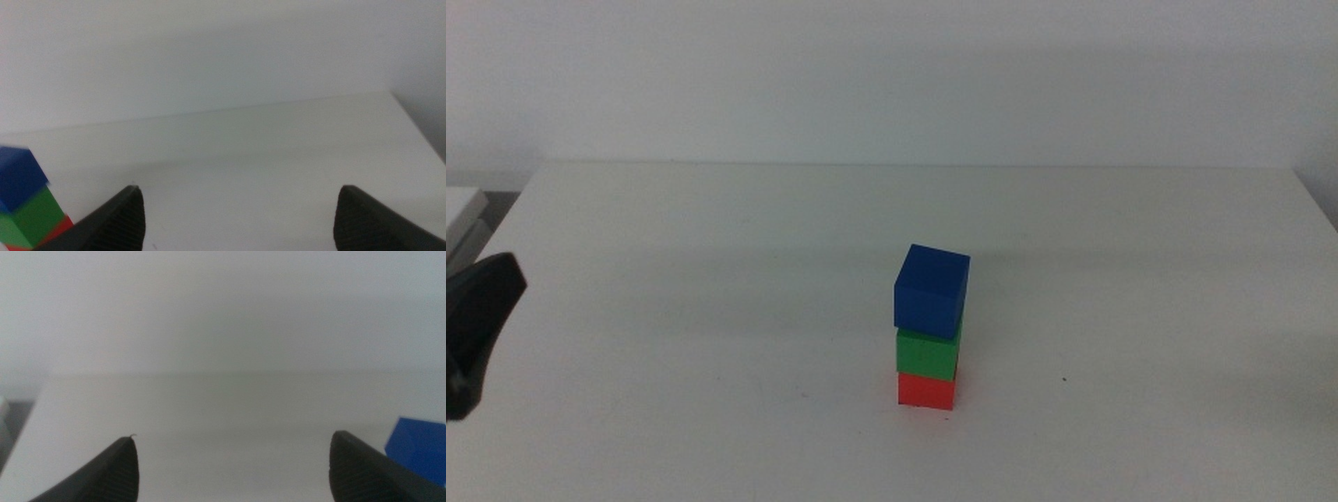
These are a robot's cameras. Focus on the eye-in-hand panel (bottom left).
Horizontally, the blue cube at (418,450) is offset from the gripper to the right.
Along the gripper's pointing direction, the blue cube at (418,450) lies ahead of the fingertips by 17.6 centimeters.
